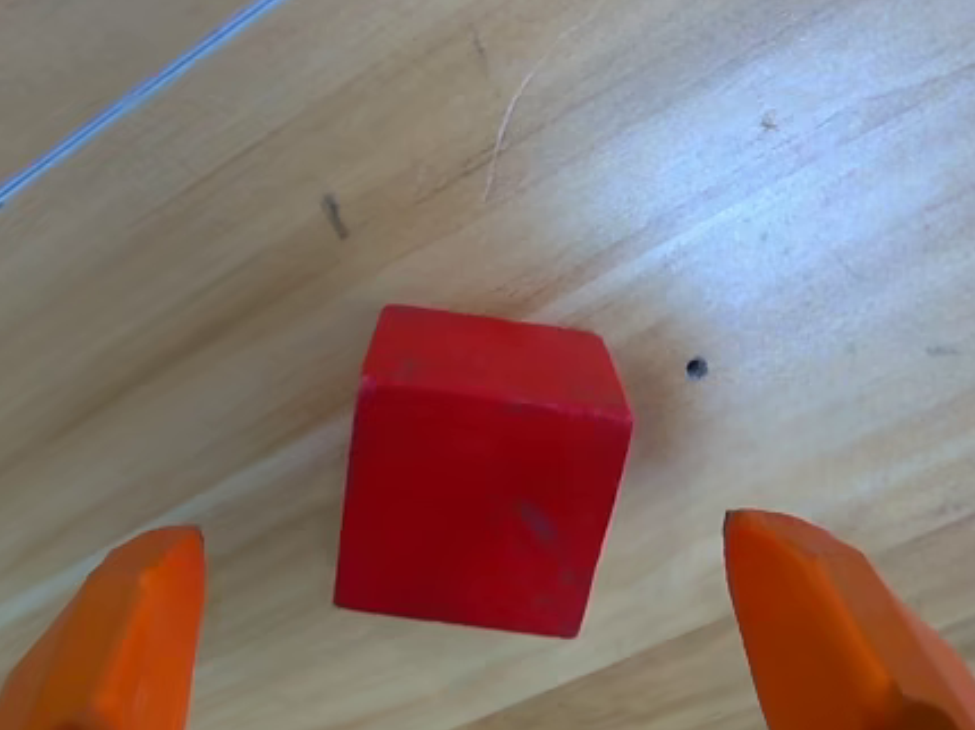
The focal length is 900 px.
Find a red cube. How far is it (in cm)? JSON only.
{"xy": [479, 470], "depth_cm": 13.0}
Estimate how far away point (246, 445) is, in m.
0.17
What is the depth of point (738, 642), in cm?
19.1
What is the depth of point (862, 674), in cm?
9.9
